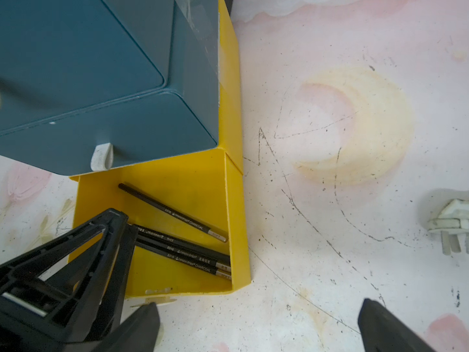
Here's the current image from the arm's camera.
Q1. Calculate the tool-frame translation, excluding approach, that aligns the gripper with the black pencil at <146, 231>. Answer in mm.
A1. Move the gripper 140 mm to the left and 77 mm down.

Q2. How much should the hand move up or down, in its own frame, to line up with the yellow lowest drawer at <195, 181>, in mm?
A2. Go 29 mm down.

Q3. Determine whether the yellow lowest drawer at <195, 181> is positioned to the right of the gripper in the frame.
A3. no

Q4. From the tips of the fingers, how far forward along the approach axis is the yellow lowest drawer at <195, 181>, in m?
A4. 0.195 m along the approach axis.

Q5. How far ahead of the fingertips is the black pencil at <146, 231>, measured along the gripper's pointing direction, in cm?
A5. The black pencil at <146, 231> is 15.9 cm ahead.

